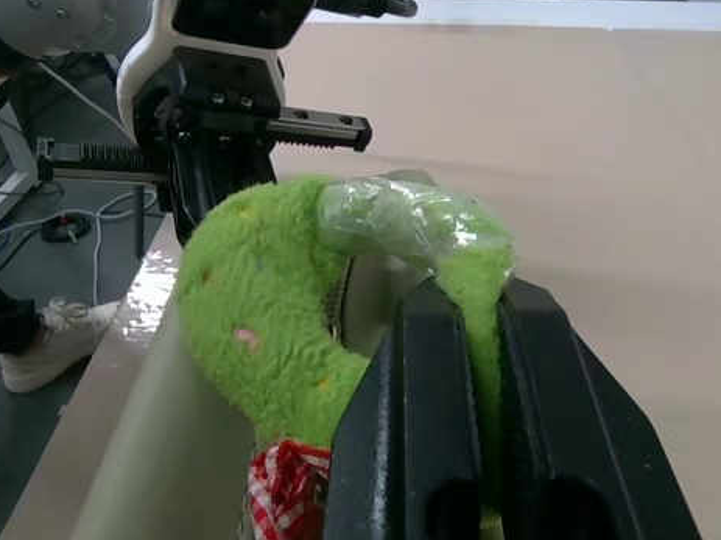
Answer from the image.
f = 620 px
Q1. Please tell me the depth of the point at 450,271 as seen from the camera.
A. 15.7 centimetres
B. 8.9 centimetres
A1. B. 8.9 centimetres

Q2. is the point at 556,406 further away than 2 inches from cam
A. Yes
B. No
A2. A. Yes

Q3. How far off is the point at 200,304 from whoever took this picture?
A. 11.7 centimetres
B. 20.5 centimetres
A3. A. 11.7 centimetres

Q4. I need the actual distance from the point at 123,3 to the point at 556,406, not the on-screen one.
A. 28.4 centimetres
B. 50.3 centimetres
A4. A. 28.4 centimetres

